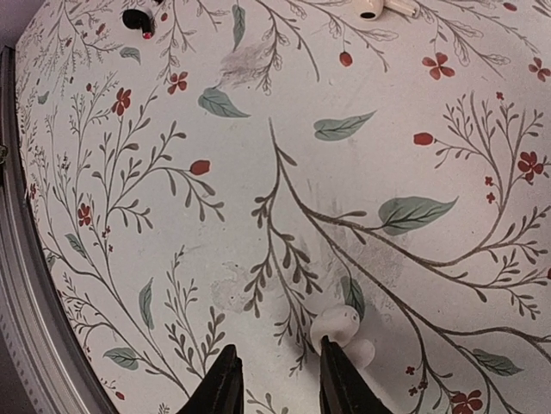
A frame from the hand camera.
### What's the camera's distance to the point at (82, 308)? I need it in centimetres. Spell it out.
Sixteen centimetres

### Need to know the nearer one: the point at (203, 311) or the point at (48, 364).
The point at (203, 311)

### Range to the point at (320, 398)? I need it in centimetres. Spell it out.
Eleven centimetres

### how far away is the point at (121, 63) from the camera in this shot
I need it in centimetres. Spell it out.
Seventeen centimetres

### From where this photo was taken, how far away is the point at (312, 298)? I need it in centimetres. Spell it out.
Eleven centimetres

